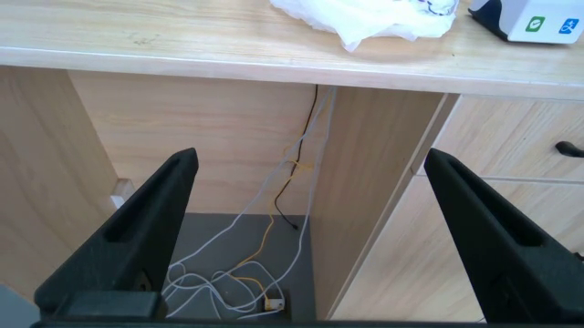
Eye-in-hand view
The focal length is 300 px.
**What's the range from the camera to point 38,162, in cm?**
about 74.2 centimetres

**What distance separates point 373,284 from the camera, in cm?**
about 68.5 centimetres

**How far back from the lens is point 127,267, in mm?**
about 74 millimetres

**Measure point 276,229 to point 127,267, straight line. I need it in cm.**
about 119.5 centimetres

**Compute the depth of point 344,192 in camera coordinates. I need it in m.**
about 0.751 metres

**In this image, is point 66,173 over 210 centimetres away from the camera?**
nope

